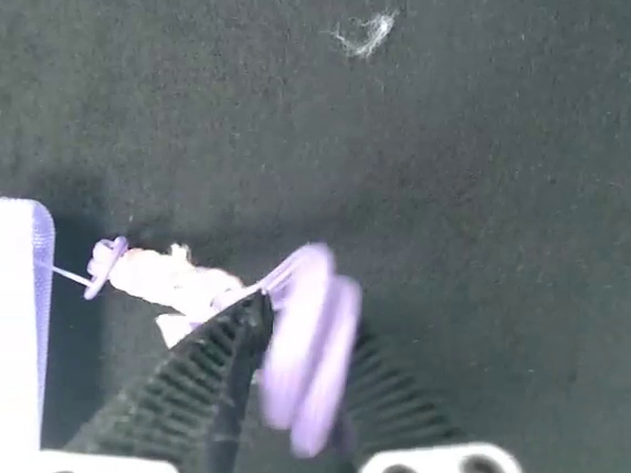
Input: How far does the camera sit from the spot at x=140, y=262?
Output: approximately 0.17 meters
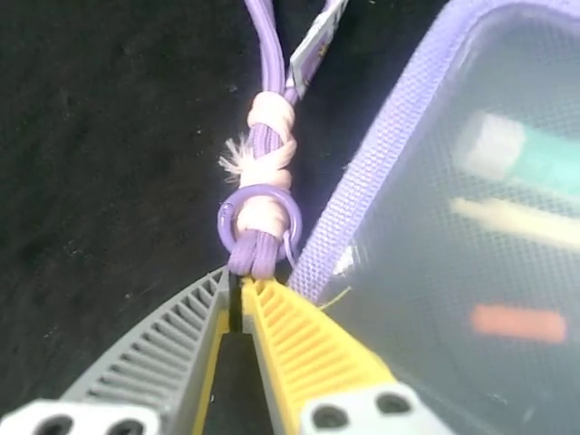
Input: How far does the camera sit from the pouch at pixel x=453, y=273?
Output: approximately 0.14 meters
